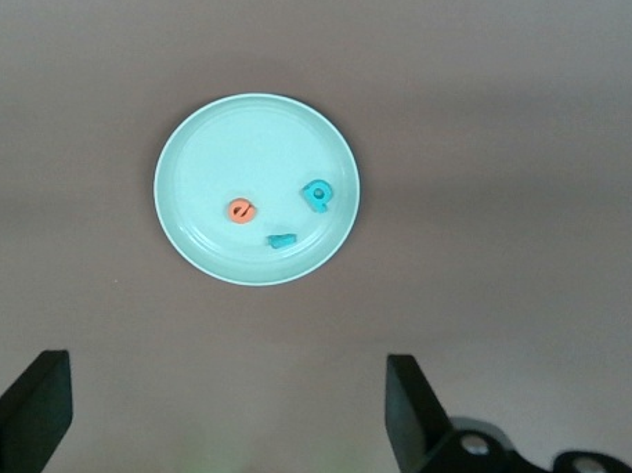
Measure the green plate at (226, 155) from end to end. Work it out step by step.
Actual size ~ 19.9 cm
Edge pixels: (154, 189), (360, 189)
Apparent size = 360 - 154 = 206 px
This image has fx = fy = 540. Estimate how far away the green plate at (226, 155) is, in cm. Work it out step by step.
Depth = focal length * actual size / apparent size = 540 * 19.9 / 206 = 52.2 cm
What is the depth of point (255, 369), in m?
0.612
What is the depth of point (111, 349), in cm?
60.3
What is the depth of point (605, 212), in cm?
55.2
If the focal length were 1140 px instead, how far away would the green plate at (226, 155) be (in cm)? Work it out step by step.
Depth = focal length * actual size / apparent size = 1140 * 19.9 / 206 = 110.1 cm
